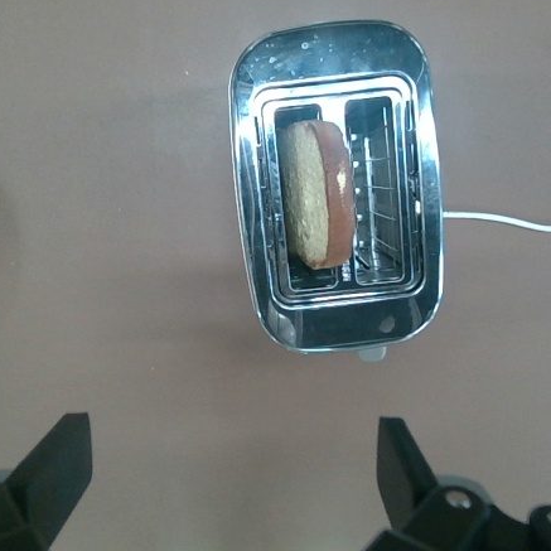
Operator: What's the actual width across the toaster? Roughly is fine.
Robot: around 15cm
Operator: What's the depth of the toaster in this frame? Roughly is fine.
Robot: around 36cm
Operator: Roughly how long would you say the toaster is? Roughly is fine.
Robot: around 25cm
